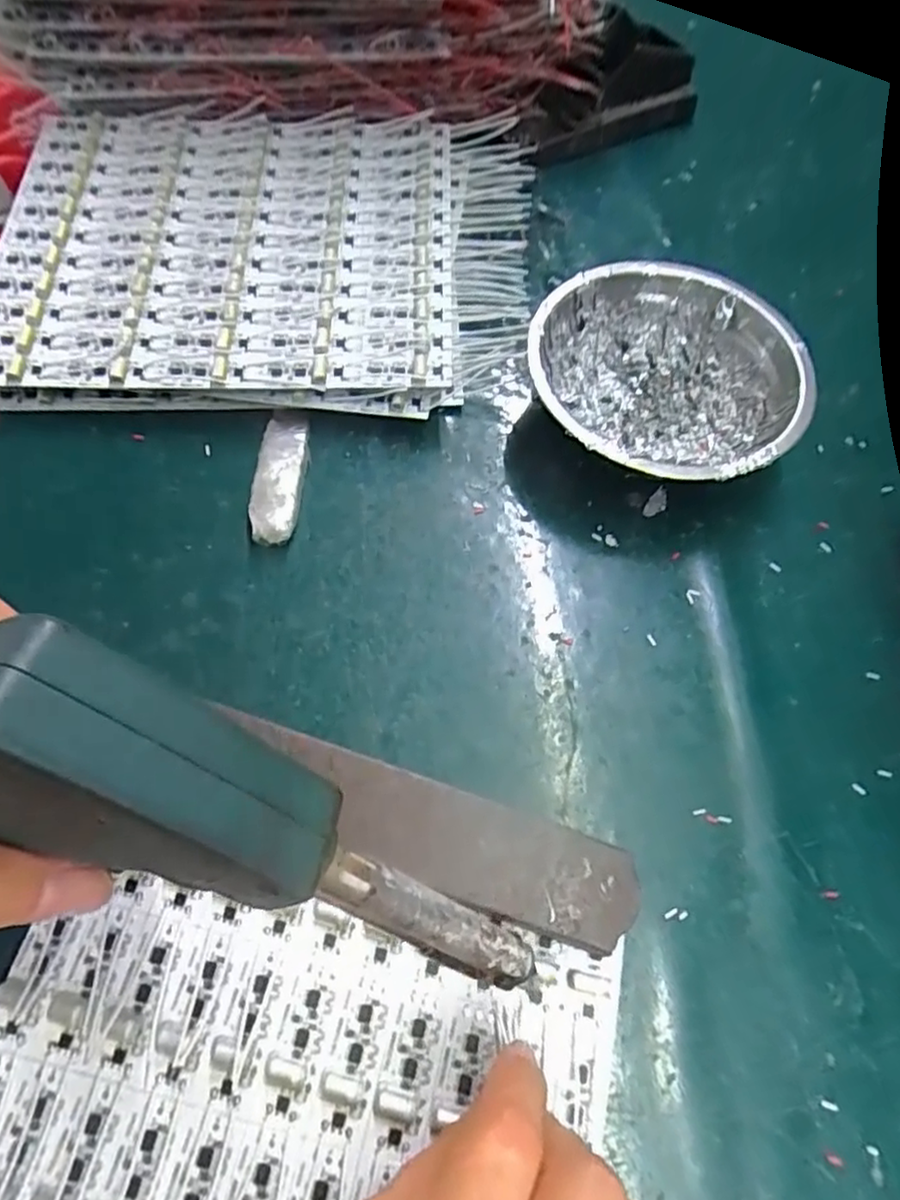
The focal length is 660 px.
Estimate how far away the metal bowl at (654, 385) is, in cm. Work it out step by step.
Opposite edges: (527, 367), (814, 368)
Physical span ~ 13.6 cm
Span in pixels = sqrt((814 - 527)**2 + (368 - 367)**2) = 287 px
Distance = focal length * physical span / span in pixels = 660 * 13.6 / 287 = 31.3 cm
